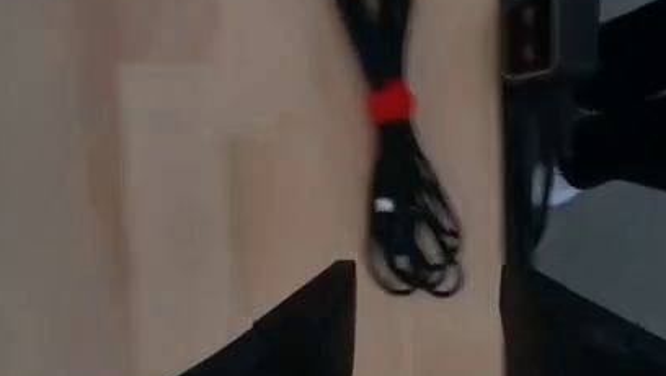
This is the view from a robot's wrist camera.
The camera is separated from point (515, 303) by 9 cm.
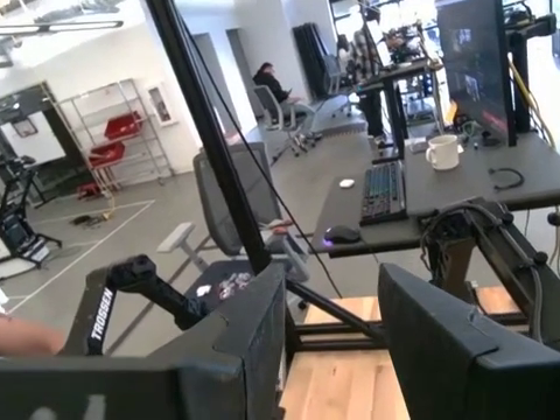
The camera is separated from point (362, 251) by 115 cm.
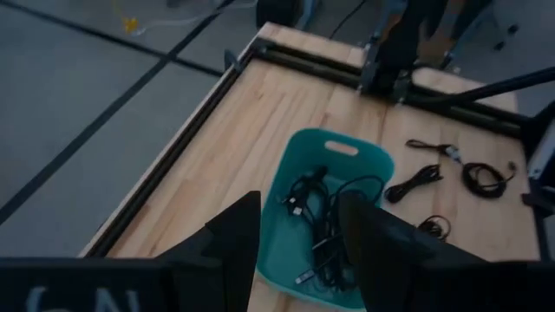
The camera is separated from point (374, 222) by 8 cm.
